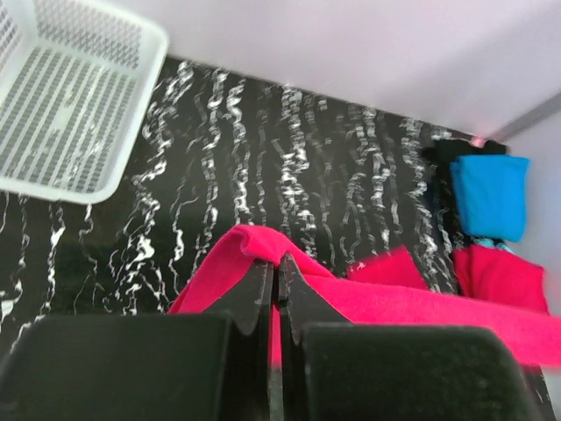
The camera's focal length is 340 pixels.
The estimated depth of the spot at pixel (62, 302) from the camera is 478 mm.
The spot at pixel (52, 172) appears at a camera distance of 527 mm.
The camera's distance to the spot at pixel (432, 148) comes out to 899 mm.
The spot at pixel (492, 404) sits 29 mm from the camera.
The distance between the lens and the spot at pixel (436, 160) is 881 mm.
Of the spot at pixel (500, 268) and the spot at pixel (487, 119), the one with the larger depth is the spot at pixel (487, 119).
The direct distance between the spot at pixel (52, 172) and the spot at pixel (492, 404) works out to 630 mm.
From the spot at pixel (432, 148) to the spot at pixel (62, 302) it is 876 mm.
